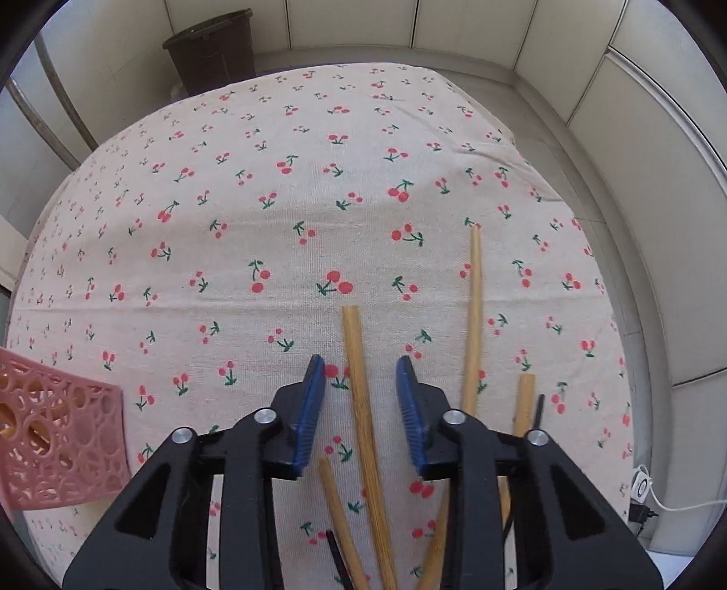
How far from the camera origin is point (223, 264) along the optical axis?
0.459 ft

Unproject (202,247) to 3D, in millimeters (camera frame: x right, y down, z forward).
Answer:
(-94, -29, 143)

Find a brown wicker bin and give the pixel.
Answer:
(211,47)

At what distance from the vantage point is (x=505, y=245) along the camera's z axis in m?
0.153

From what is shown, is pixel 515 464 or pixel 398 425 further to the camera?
pixel 398 425

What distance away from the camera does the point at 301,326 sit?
131 millimetres

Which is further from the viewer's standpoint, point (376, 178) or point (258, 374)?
point (376, 178)

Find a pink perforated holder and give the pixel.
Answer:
(59, 430)

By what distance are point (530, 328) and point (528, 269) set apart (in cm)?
3.7

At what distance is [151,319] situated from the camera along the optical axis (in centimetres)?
12.9

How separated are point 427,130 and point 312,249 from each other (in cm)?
13.1

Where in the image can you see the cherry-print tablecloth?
(282, 191)

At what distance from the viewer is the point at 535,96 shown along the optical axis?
25.07 inches

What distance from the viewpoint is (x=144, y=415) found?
0.358 ft

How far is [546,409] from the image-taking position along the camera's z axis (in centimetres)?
11.8

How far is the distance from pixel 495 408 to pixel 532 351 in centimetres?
3.8

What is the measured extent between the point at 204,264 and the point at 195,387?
0.223 ft

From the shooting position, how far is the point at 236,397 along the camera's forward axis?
0.385 ft

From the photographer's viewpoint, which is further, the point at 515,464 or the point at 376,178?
the point at 376,178

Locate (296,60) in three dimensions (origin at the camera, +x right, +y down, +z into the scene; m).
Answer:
(-0.228, -0.803, 0.678)
